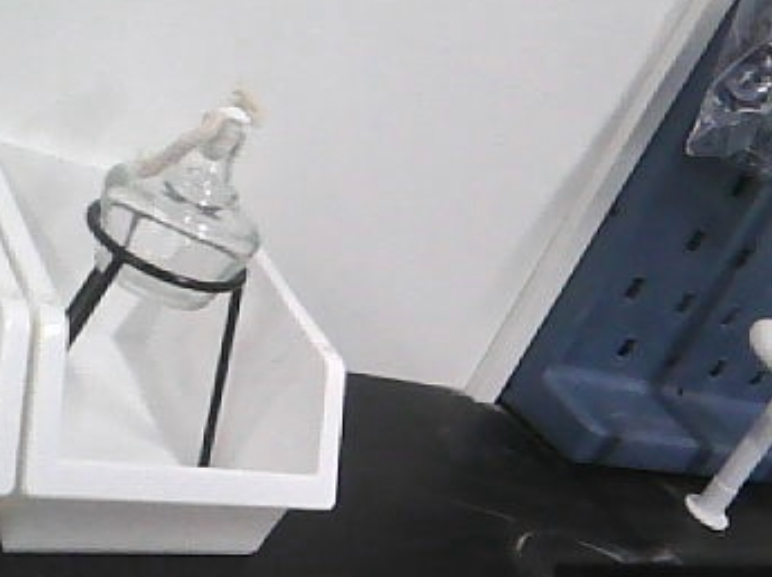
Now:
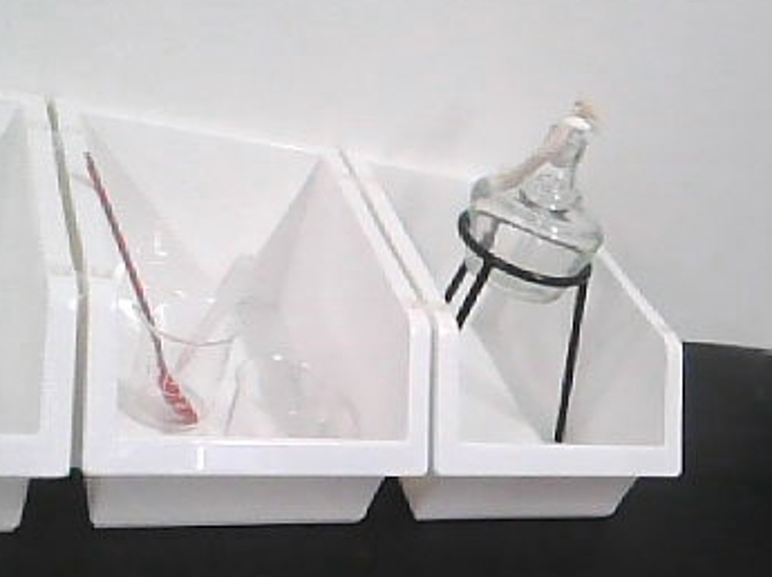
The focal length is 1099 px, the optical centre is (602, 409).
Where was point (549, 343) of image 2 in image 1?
[198, 358]
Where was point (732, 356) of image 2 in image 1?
[416, 393]
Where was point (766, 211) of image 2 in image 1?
[457, 244]
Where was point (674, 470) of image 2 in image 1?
[327, 503]
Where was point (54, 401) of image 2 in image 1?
out of view
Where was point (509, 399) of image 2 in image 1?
[147, 419]
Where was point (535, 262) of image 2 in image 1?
[179, 263]
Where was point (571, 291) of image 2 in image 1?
[222, 299]
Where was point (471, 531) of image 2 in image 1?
[76, 565]
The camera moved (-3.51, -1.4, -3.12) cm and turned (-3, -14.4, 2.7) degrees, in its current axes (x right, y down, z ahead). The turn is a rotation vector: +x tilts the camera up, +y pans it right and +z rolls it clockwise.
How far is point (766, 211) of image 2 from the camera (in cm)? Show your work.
Same point in image 1: (457, 244)
Lens distortion: small
Without the rotation = (457, 244) rotated by (3, 14.4, -2.7) degrees = (726, 185)
Disparity in x = 726 − 766 = -40 px
Pixels from centre = 726 − 602 = 124 px
Depth = (focal length × move right − pixels from centre × move ahead) ÷ disparity = (1099 × (-3.51) − 124 × (-3.12)) ÷ (-40) = (-3857.49 − (-386.88)) ÷ (-40) = -3470.61 ÷ (-40) = 86.8 cm
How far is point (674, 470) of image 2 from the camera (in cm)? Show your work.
Same point in image 1: (327, 503)
Lens distortion: small
Without the rotation = (327, 503) rotated by (3, 14.4, -2.7) degrees = (612, 449)
Disparity in x = 612 − 674 = -62 px
Pixels from centre = 612 − 602 = 10 px
Depth = (focal length × move right − pixels from centre × move ahead) ÷ disparity = (1099 × (-3.51) − 10 × (-3.12)) ÷ (-62) = (-3857.49 − (-31.2)) ÷ (-62) = -3826.29 ÷ (-62) = 61.7 cm
